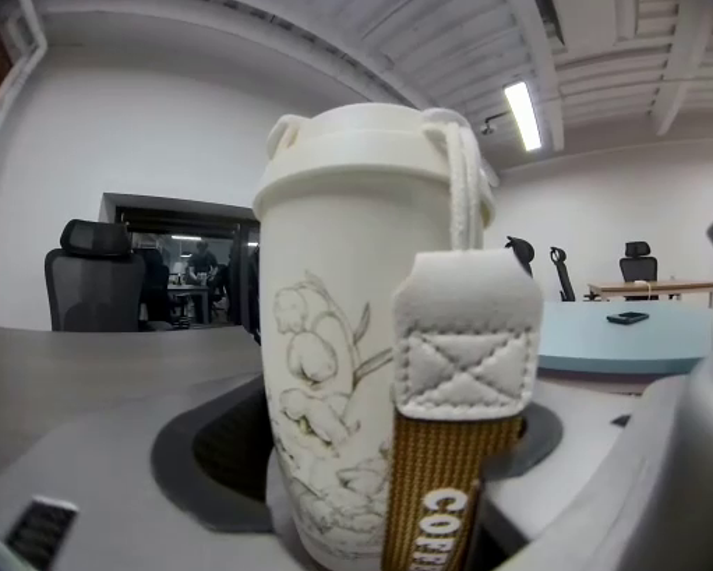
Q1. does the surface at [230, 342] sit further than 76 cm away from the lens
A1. No

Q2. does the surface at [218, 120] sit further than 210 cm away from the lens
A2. No

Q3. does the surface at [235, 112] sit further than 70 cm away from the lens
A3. Yes

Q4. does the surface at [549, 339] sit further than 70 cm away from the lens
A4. No

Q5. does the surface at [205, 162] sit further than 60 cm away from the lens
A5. Yes

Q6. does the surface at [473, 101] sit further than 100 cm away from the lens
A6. Yes

